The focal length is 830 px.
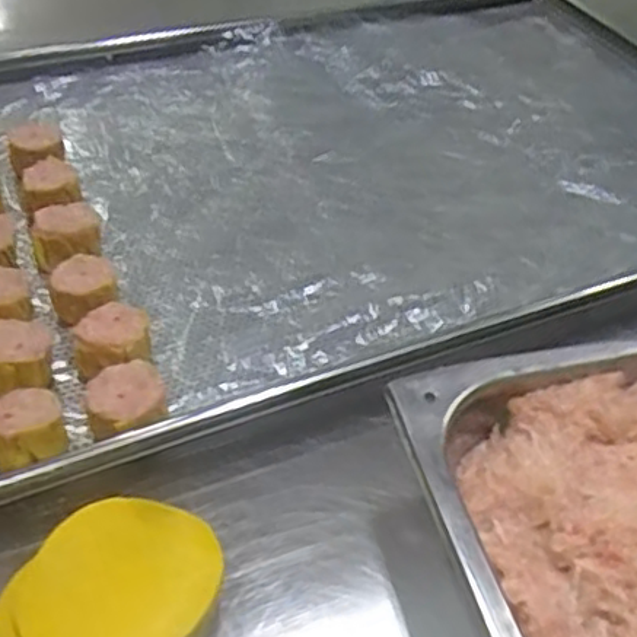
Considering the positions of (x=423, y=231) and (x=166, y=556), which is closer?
(x=166, y=556)

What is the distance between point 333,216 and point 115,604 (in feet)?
1.04

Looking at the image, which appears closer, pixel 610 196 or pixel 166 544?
pixel 166 544

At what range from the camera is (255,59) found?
2.418 feet

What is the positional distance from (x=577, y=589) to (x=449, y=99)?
47.9 centimetres

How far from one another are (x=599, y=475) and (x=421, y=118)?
1.344 ft

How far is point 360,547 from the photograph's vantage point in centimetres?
39.6

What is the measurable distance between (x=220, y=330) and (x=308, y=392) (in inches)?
3.14

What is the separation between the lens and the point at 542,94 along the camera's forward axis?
0.73m

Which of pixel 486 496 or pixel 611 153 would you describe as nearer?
pixel 486 496

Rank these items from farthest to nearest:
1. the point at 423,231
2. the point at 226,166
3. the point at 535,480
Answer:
the point at 226,166, the point at 423,231, the point at 535,480

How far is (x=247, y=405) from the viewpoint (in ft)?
1.40

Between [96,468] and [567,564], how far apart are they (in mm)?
220

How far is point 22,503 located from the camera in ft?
1.31

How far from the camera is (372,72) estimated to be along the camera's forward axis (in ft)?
2.35

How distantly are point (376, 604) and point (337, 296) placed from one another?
0.20m

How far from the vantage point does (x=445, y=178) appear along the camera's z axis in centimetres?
62.7

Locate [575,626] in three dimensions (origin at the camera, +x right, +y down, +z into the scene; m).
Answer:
(0.102, 0.122, 0.326)

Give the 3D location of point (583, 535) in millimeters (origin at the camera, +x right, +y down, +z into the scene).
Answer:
(109, 89, 337)

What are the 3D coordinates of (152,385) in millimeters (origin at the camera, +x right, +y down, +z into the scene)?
(-83, 34, 423)

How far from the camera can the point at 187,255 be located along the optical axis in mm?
549

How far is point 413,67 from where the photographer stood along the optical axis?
716mm

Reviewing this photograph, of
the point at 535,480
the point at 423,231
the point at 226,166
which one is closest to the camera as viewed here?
the point at 535,480
